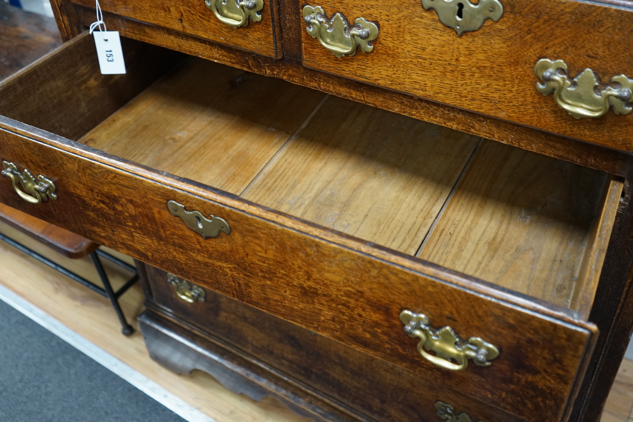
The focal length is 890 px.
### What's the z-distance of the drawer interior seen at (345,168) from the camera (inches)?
roughly 47.3 inches

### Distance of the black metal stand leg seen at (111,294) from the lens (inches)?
roughly 58.5 inches

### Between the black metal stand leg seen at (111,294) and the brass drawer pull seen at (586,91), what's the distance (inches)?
roughly 35.4 inches

